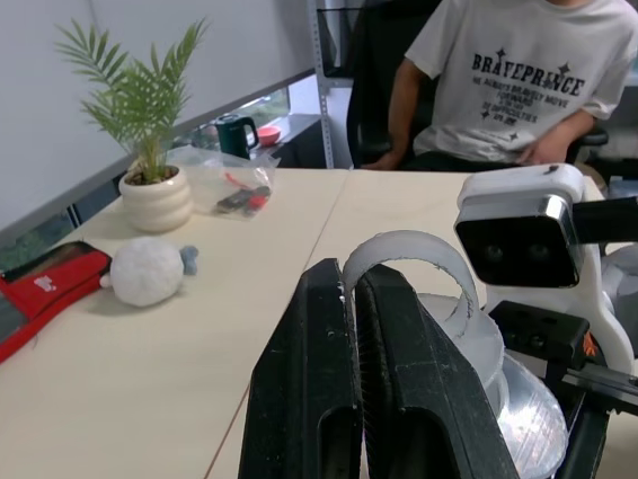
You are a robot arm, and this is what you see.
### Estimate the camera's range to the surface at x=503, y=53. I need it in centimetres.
101.8 cm.

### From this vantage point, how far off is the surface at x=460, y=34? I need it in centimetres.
Its depth is about 104.5 cm.

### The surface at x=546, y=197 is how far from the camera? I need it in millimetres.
That's 161 mm.

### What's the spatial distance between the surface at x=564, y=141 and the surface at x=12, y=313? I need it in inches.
approx 42.9 in

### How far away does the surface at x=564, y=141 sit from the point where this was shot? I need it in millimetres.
I'd say 1018 mm.

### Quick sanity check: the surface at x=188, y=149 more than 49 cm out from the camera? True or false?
True

